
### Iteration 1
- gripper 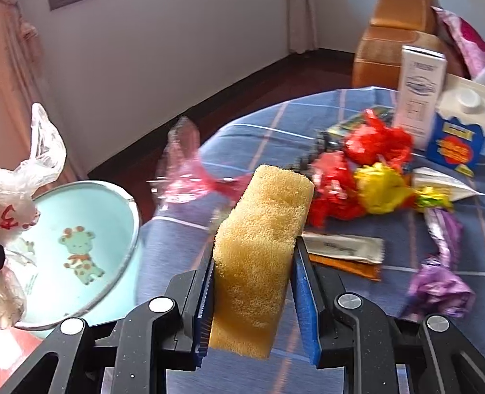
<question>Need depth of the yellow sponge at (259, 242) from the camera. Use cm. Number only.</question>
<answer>11.1</answer>
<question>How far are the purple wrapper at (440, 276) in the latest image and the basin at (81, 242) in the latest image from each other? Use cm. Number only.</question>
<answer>46.4</answer>
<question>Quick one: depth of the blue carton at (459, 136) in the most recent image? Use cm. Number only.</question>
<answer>29.1</answer>

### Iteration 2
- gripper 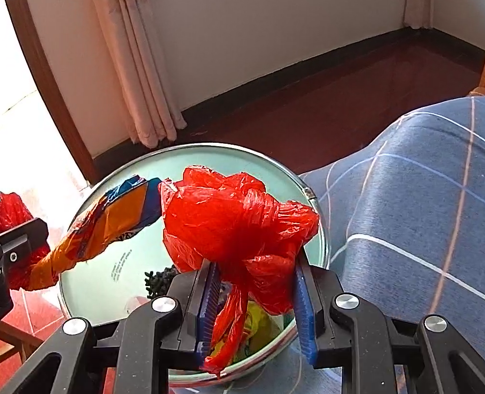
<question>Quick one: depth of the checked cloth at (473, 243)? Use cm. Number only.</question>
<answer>17.8</answer>
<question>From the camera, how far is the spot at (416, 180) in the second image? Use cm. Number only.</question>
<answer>21.9</answer>
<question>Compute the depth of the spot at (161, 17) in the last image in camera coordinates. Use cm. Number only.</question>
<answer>92.3</answer>
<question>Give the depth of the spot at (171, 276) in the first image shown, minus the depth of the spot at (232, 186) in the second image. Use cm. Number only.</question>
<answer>12.1</answer>
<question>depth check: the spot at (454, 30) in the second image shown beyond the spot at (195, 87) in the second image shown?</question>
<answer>Yes.</answer>
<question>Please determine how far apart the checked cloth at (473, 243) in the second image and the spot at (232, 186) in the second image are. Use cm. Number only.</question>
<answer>19.6</answer>
